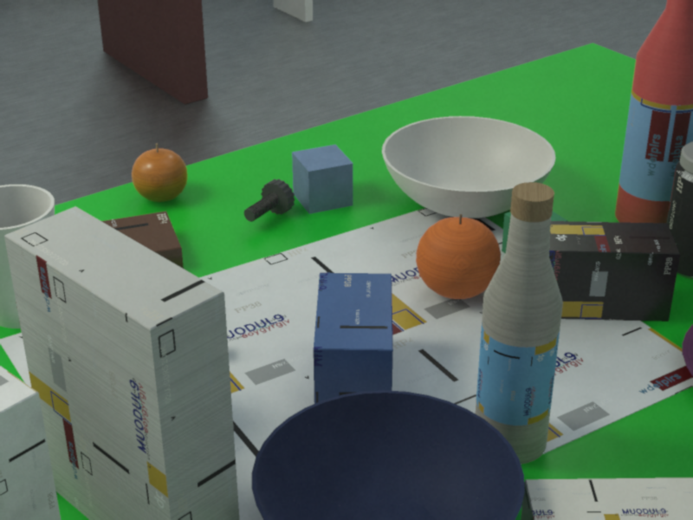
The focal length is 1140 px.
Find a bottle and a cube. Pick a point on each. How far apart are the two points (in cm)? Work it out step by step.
Bottle: pixel (521, 328), depth ~ 85.1 cm
Cube: pixel (322, 178), depth ~ 126.3 cm
Gap across the image ~ 21.1 cm
Depth gap = 126.3 - 85.1 = 41.2 cm
Straight-line distance = sqrt(gap across the image**2 + depth gap**2) = sqrt(21.1**2 + 41.2**2) = 46.3 cm
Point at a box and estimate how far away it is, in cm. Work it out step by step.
Pixel: (614, 269)
Edges: (613, 319), (615, 222)
Apparent size = sqrt((615 - 613)**2 + (319 - 222)**2) = 97 px
Real size ~ 9.3 cm
Distance = focal length * real size / apparent size = 1140 * 9.3 / 97 = 109.3 cm
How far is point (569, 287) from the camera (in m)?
1.077
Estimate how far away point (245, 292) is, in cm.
113.8
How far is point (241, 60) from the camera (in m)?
3.548
